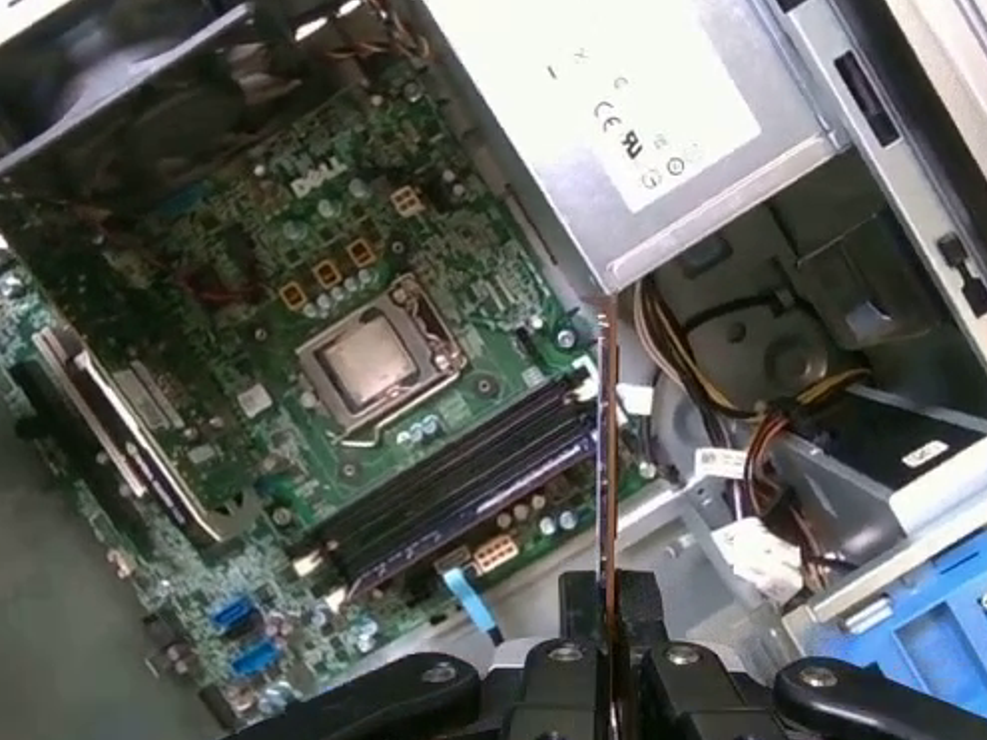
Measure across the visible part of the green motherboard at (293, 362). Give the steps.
Real size: about 24.3 cm
Edge pixels: (75, 493), (519, 228)
Size in pixels = sqrt((519 - 75)^2 + (493 - 228)^2) = 517 px
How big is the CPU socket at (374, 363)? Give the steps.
Real size: about 6.6 cm
Edge pixels: (322, 398), (441, 319)
Size in pixels = sqrt((441 - 322)^2 + (398 - 319)^2) = 143 px
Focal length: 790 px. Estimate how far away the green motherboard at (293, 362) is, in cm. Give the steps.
Depth = focal length * real size / size in pixels = 790 * 24.3 / 517 = 37.1 cm
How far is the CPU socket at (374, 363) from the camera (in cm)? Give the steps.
Depth = focal length * real size / size in pixels = 790 * 6.6 / 143 = 36.5 cm
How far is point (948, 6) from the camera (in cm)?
37.2
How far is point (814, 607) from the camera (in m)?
0.223
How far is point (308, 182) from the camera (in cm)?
35.9
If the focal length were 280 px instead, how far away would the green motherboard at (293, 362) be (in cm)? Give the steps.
Depth = focal length * real size / size in pixels = 280 * 24.3 / 517 = 13.2 cm
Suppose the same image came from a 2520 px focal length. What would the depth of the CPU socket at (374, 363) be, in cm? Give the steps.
Depth = focal length * real size / size in pixels = 2520 * 6.6 / 143 = 116.3 cm
